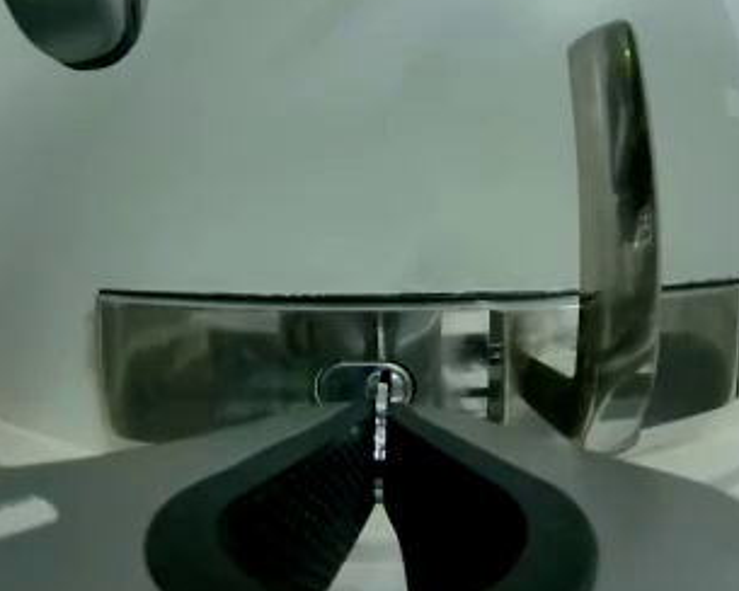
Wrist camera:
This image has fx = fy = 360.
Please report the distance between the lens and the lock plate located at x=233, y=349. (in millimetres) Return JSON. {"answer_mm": 152}
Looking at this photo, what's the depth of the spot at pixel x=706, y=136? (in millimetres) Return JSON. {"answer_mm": 145}
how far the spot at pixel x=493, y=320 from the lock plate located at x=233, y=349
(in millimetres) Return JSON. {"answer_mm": 108}
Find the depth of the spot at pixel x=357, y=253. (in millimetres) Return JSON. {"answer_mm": 159}
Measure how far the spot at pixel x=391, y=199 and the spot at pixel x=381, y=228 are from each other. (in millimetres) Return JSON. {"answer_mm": 14}
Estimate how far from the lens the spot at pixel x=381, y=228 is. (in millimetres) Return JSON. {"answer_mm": 158}
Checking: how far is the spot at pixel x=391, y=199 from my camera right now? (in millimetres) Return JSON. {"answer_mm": 156}
